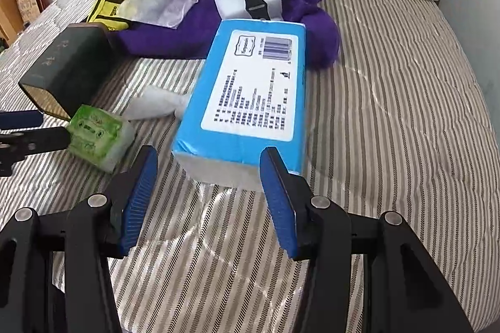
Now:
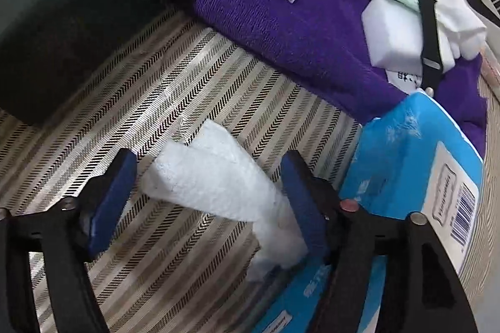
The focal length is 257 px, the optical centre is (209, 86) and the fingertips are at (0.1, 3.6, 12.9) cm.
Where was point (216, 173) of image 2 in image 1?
[155, 100]
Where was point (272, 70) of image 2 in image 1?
[173, 59]
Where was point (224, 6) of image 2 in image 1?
[143, 45]
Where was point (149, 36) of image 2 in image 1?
[116, 72]
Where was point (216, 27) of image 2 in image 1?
[143, 55]
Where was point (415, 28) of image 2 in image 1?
out of view
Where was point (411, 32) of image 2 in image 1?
[237, 2]
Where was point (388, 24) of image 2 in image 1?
[222, 8]
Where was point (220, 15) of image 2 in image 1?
[143, 50]
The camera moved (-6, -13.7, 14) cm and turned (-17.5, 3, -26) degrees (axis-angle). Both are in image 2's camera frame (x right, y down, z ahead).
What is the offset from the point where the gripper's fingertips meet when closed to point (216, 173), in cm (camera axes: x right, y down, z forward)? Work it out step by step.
In image 1: (155, 100)
Lens distortion: small
Without the rotation = (155, 100) rotated by (17.5, -3, 26) degrees = (156, -8)
Parallax in y = -8 − 173 = -181 px
Pixels from centre = -8 − 86 = -94 px
Depth = (focal length × move down − pixels from centre × move ahead) ÷ parallax = (257 × (-13.7) − (-94) × 14) ÷ (-181) = (-3520.9 − (-1316)) ÷ (-181) = -2204.9 ÷ (-181) = 12.2 cm
Right of the camera ≈ 0.4 cm
Down from the camera ≈ 4.3 cm
Offset = (right, down, depth) − fingertips = (0.4, 4.3, 12.2) − (0.1, 3.6, 12.9) = (0.3, 0.7, -0.7) cm
If I closed now, would that point be between the fingertips? yes
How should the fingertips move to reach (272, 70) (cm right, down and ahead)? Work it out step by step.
In image 1: (173, 59)
Lens distortion: small
Without the rotation = (173, 59) rotated by (17.5, -3, 26) degrees = (191, -42)
Parallax in y = -42 − 70 = -112 px
Pixels from centre = -42 − 86 = -128 px
Depth = (focal length × move down − pixels from centre × move ahead) ÷ parallax = (257 × (-13.7) − (-128) × 14) ÷ (-112) = (-3520.9 − (-1792)) ÷ (-112) = -1728.9 ÷ (-112) = 15.4 cm
Right of the camera = (x − centre x) × depth ÷ focal length = (272 − 209) × 15.4 ÷ 257 = 3.8 cm
Down from the camera = (y − centre y) × depth ÷ focal length = (70 − 86) × 15.4 ÷ 257 = -1.0 cm
Offset = (right, down, depth) − fingertips = (3.8, -1.0, 15.4) − (0.1, 3.6, 12.9) = (3.7, -4.6, 2.5) cm
If I closed now, would that point be between the fingertips? no
